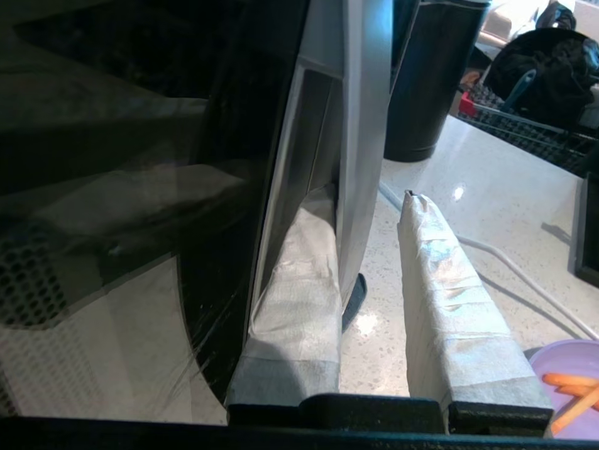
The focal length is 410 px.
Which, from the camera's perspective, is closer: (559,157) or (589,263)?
(589,263)

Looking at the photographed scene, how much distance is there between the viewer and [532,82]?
0.975 meters

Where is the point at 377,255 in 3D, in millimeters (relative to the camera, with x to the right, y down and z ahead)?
(79, 31, 401)

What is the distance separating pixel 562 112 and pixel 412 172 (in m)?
0.716

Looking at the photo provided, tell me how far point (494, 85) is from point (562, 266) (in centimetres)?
81.9

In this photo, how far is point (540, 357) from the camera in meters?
0.304

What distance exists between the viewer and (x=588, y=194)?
20.71 inches

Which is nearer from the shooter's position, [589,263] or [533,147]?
[589,263]

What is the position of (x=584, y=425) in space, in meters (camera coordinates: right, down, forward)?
(0.221, 0.156, 0.293)

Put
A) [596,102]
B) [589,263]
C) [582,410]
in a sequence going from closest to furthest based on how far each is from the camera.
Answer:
[582,410] < [589,263] < [596,102]

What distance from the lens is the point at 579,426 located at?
0.293m

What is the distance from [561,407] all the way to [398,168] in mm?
320

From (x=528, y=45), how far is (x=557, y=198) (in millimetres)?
776

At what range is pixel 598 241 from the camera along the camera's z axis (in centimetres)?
44.1

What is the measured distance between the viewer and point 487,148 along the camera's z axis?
60.3cm

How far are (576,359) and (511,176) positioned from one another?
0.306m

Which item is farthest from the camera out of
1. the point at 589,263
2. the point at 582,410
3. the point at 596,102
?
the point at 596,102

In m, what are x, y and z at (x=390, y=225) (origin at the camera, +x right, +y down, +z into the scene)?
(0.100, 0.001, 0.438)

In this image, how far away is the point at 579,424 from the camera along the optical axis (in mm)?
293

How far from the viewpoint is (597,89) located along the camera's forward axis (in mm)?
943

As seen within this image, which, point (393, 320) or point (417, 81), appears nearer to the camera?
point (393, 320)

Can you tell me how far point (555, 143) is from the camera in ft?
3.300

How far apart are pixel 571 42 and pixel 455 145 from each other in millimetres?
775
